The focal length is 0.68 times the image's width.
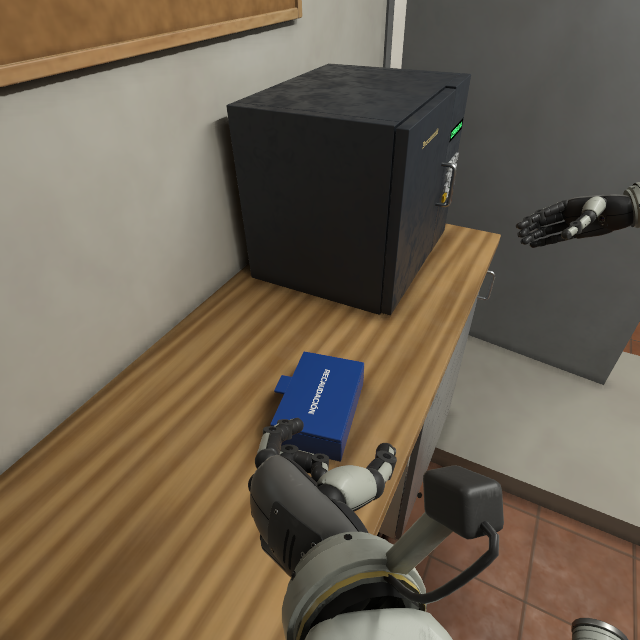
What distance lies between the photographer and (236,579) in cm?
60.3

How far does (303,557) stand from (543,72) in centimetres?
170.8

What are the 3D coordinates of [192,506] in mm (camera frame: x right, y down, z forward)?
(-196, 287, 685)

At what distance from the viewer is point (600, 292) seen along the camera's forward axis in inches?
67.74

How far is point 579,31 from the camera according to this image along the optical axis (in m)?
1.342

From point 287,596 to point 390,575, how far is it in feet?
0.153

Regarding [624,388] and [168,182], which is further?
[624,388]

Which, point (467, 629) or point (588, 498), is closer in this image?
point (467, 629)

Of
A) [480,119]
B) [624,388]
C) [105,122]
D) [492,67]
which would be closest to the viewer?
[105,122]

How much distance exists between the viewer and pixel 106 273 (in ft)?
2.673

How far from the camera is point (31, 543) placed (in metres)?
0.647

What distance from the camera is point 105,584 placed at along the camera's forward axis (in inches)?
23.71

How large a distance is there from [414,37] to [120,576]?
71.22 inches

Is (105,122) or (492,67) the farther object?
(492,67)

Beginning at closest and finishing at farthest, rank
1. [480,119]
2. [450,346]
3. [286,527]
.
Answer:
[286,527], [450,346], [480,119]

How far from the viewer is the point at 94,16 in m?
0.652

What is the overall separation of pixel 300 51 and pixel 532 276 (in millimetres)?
1266

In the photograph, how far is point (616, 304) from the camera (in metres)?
1.711

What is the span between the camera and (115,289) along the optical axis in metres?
0.843

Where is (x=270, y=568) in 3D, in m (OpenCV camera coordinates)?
(-0.068, 0.343, 0.613)

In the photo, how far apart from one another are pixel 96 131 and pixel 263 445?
667 mm

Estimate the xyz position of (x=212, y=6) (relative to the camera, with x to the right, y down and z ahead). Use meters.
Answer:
(-0.204, -0.594, 0.843)

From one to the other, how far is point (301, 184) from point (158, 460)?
1.951 feet
